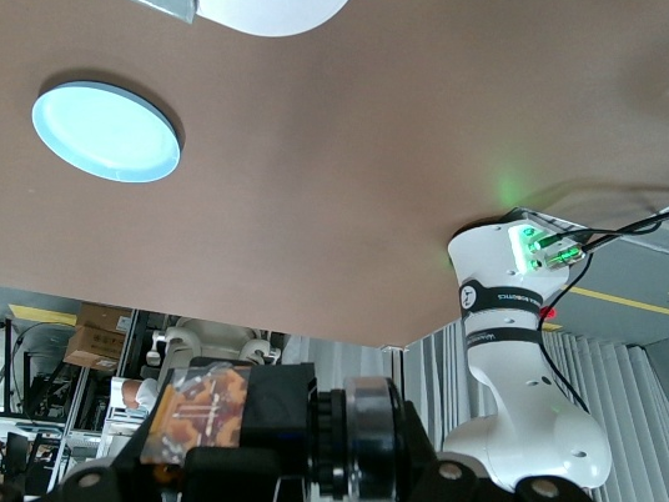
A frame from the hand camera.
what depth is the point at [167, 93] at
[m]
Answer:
0.564 metres.
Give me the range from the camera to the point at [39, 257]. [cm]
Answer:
96.6 centimetres.
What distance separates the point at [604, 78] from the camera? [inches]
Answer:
21.0 inches.
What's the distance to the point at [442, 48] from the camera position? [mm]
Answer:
504 millimetres.
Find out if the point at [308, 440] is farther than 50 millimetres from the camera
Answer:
Yes.
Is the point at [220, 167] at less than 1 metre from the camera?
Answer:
Yes.
